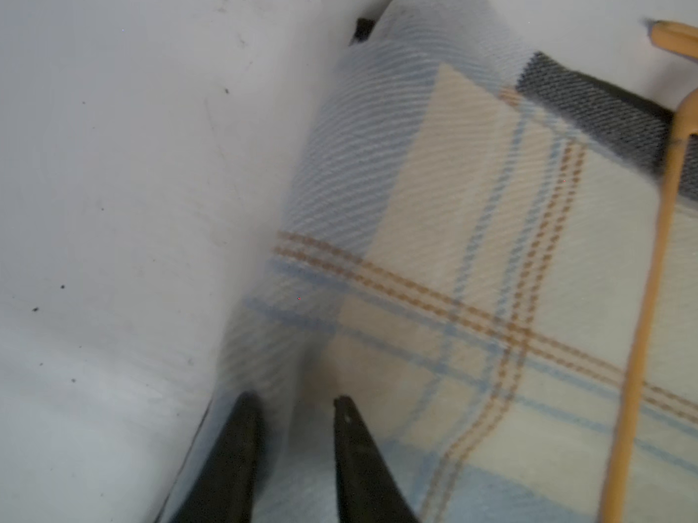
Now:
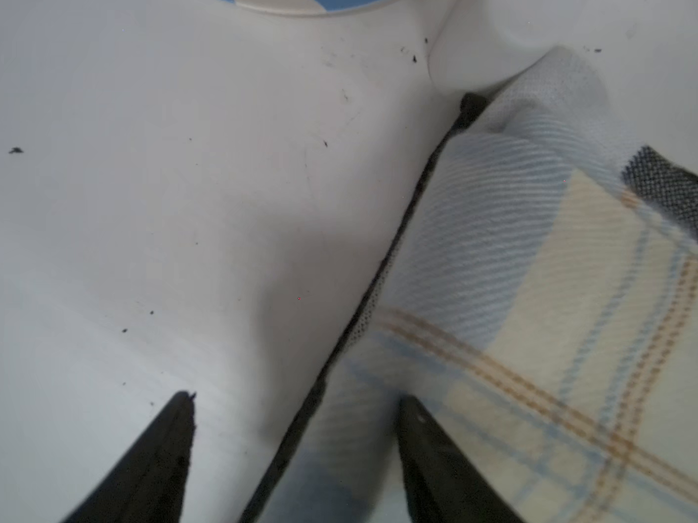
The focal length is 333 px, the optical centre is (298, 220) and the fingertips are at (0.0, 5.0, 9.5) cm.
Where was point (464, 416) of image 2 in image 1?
[360, 330]
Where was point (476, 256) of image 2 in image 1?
[345, 161]
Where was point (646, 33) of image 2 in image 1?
out of view
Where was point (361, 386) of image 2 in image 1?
[251, 316]
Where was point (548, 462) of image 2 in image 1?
[448, 360]
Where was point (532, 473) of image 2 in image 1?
[433, 374]
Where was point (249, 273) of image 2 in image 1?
[161, 232]
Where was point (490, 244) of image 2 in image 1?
[358, 147]
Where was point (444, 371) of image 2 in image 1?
[332, 286]
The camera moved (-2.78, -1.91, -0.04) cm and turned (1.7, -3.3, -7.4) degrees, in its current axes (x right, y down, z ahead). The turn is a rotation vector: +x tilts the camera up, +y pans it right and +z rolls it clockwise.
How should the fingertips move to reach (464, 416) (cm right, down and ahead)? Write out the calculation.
Same point in image 1: (360, 330)
Lens distortion: small
Without the rotation = (360, 330) rotated by (-1.7, 3.3, 7.4) degrees = (365, 351)
Disparity in x = 365 − 464 = -99 px
Pixels from centre = 365 − 298 = 67 px
Depth = (focal length × move right − pixels from centre × move ahead) ÷ disparity = (333 × (-2.78) − 67 × (-0.04)) ÷ (-99) = (-925.74 − (-2.68)) ÷ (-99) = -923.06 ÷ (-99) = 9.3 cm
Right of the camera ≈ 4.7 cm
Down from the camera ≈ 5.2 cm
From the fingertips = (right, down, depth) − fingertips = (4.7, 5.2, 9.3) − (0.0, 5.0, 9.5) = (4.7, 0.2, -0.2) cm
If I closed now, would that point be between the fingertips? maybe
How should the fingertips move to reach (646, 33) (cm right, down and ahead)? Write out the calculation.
Same point in image 1: out of view, so can't triangulate
Depth ≈ 15.2 cm
Right of the camera ≈ 16.0 cm
Down from the camera ≈ -8.0 cm
From the fingertips = (right, down, depth) − fingertips = (16.0, -8.0, 15.2) − (0.0, 5.0, 9.5) = (16.0, -13.0, 5.7) cm
If I closed now, would that point be between the fingertips? no
